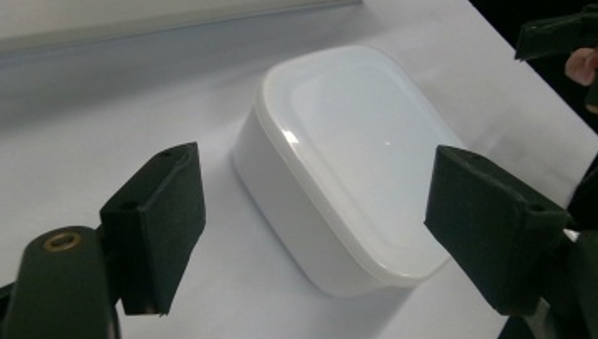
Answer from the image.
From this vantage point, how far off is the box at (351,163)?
6.7 inches
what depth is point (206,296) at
6.8 inches
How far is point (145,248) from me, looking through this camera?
2.8 inches
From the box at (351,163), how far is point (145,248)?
4.6 inches
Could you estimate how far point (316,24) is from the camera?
13.0 inches
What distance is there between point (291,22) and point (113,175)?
8.1 inches
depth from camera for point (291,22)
12.4 inches
